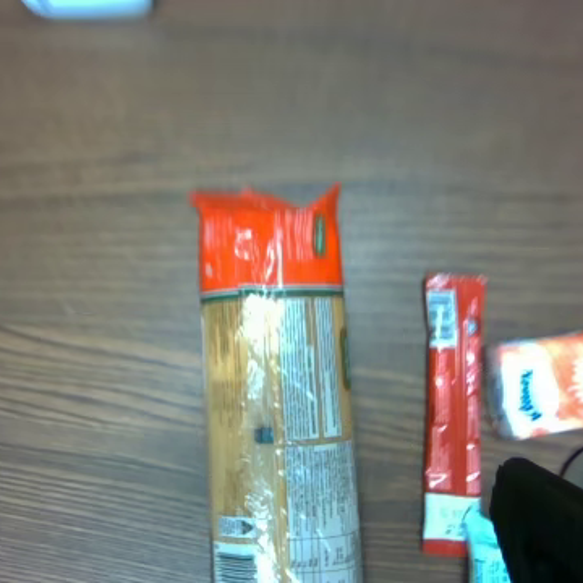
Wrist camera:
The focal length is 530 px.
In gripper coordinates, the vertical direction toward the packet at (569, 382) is down.
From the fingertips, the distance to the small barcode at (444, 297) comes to 24.3 cm.
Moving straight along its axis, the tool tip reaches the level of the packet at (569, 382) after 16.1 cm.
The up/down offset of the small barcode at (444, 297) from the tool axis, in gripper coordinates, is 6.0 cm down.
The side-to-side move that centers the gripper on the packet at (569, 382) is 17.2 cm to the right.
